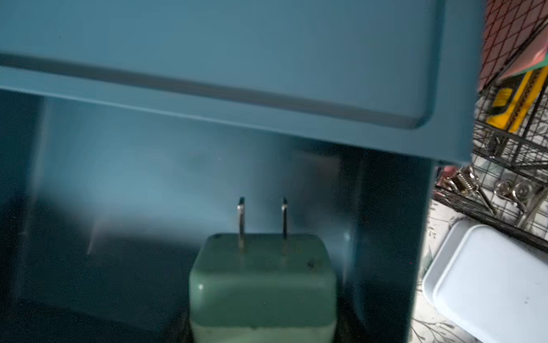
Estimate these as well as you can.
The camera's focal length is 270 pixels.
The spot at pixel column 163, row 177 is at a depth of 14.6 cm.
In camera coordinates, the spot at pixel column 32, row 58 has a depth of 7.6 cm.
From the spot at pixel column 514, row 269 to the spot at pixel column 163, row 177 it is 31.1 cm.
The spot at pixel column 145, row 192 and the spot at pixel column 32, row 58 sit about 8.1 cm from each other.
In camera coordinates, the spot at pixel column 13, row 185 has a depth of 14.0 cm.
Measured from the camera, the farther of the spot at pixel column 543, row 139 and the spot at pixel column 145, row 192 is the spot at pixel column 543, row 139.
